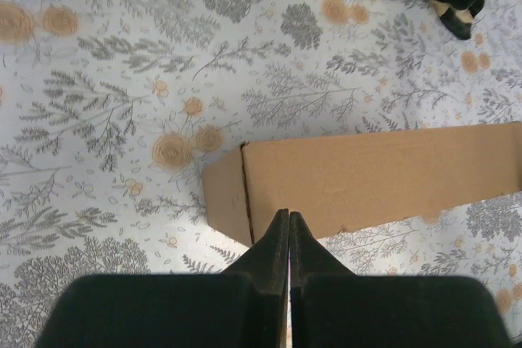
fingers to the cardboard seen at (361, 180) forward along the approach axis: 1.8 inches
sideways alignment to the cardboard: 1.7 inches to the right
